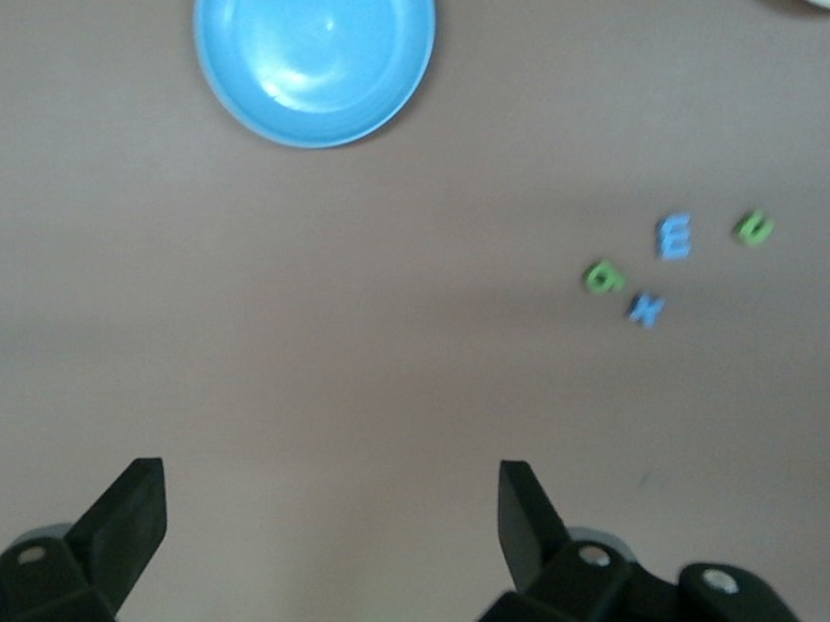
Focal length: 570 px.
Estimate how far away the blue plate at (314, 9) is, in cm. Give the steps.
True size: about 20.0 cm
Edges: (195, 34), (433, 34)
Apparent size = 433 - 195 = 238 px
Depth = focal length * true size / apparent size = 570 * 20.0 / 238 = 47.9 cm
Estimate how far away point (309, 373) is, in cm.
55.9
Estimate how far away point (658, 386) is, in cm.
55.2
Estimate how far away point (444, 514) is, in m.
0.586
